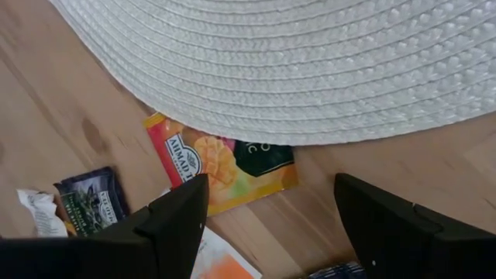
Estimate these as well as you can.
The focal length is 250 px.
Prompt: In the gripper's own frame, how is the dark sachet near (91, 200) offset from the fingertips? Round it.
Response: It's 14 cm left, 6 cm down and 7 cm forward in the gripper's frame.

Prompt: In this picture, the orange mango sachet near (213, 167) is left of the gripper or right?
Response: That's left.

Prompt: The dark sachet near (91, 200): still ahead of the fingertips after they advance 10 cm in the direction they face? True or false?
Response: false

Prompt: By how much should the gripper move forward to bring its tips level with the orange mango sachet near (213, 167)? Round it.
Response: Around 3 cm to go.

